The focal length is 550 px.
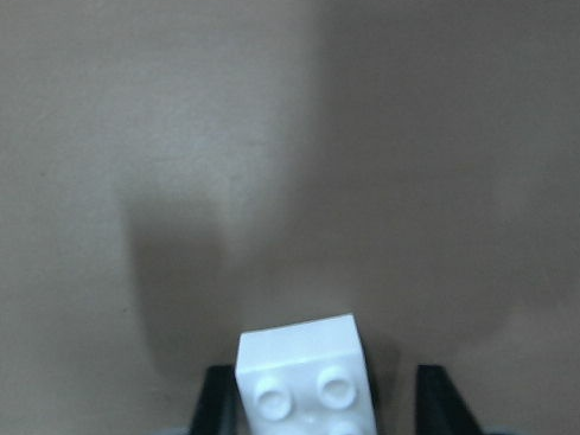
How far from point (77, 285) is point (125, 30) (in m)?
0.070

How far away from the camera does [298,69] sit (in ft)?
0.447

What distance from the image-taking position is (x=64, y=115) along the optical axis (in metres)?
0.139

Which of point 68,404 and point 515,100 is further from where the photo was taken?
point 68,404

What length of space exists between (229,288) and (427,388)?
58 mm

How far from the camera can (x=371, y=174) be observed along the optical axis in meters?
0.145

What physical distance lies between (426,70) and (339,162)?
0.032m

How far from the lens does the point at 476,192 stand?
147 mm

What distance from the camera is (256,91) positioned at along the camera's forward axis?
0.138 metres

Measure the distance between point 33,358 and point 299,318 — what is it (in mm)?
77

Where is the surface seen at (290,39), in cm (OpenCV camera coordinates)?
(0.0, -4.4, 13.4)

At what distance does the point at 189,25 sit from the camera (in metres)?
0.133

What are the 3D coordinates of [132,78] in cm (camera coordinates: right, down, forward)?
(-4.0, -3.5, 13.6)

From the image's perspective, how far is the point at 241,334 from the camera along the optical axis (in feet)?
0.518

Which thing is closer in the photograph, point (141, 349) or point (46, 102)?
point (46, 102)

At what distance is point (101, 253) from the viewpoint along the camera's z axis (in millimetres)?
150

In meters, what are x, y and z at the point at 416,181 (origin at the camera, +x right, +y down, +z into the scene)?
(0.034, -0.009, 0.145)

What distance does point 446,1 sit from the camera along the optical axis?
0.132m

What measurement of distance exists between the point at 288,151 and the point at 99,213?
5.4 cm

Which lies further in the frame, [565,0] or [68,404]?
[68,404]

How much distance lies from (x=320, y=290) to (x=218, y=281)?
28 millimetres
